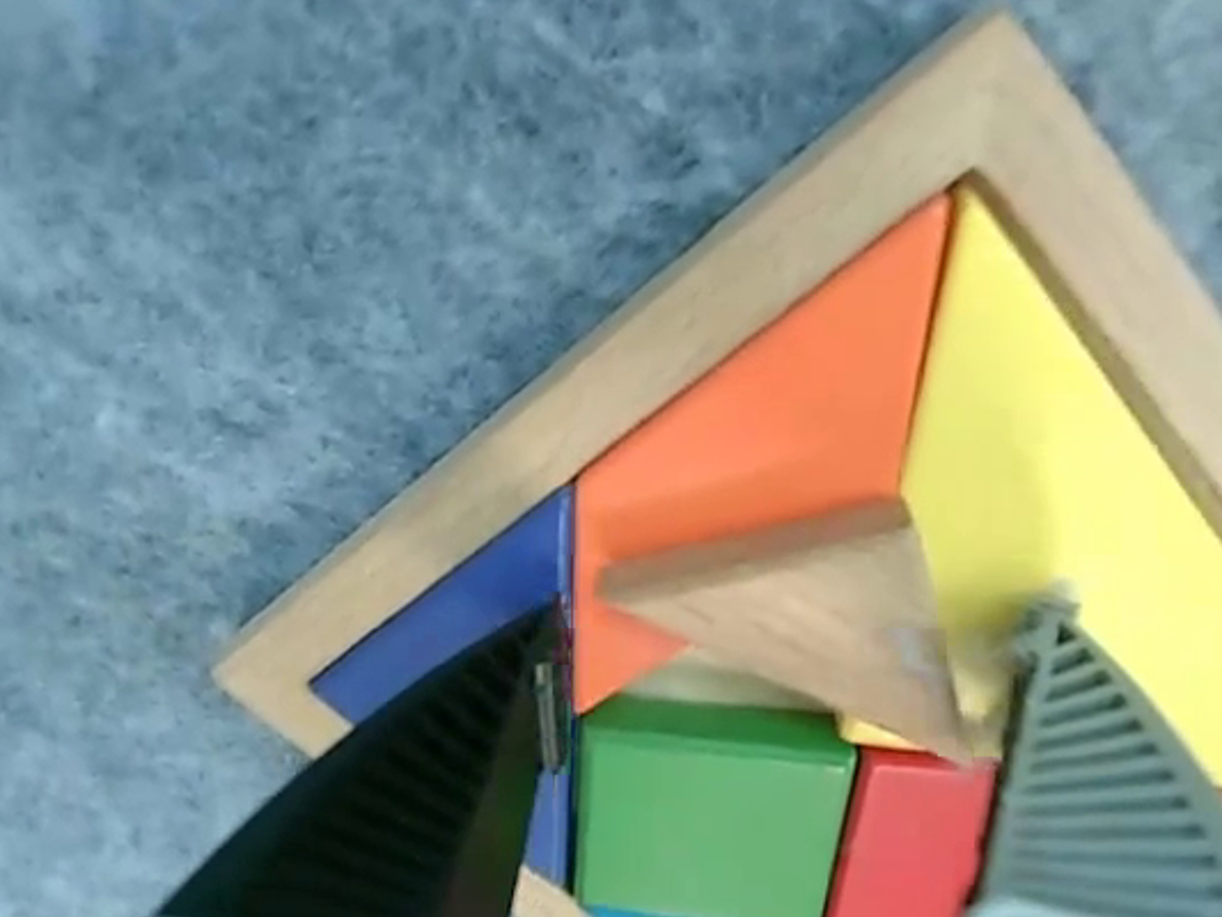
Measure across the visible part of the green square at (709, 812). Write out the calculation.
Actual size ≈ 3.5 cm
Edges: (579, 802), (842, 823)
Size in the image = √((842 - 579)² + (823 - 802)²) = 264 px
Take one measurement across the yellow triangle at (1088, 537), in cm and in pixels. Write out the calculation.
Actual size ≈ 3.0 cm
Edges: (949, 634), (1175, 477)
Size in the image = √((1175 - 949)² + (634 - 477)²) = 275 px
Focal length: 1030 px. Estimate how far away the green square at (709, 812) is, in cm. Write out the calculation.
Depth = focal length × actual size / size in the image = 1030 × 3.5 / 264 = 13.7 cm
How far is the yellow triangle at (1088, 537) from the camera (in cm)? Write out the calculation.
Depth = focal length × actual size / size in the image = 1030 × 3.0 / 275 = 11.2 cm
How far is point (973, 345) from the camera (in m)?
0.105
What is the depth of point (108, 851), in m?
0.168
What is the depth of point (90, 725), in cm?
15.5
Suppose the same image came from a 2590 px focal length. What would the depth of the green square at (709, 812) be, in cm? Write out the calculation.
Depth = focal length × actual size / size in the image = 2590 × 3.5 / 264 = 34.3 cm
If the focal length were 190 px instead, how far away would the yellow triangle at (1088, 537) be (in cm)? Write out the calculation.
Depth = focal length × actual size / size in the image = 190 × 3.0 / 275 = 2.1 cm
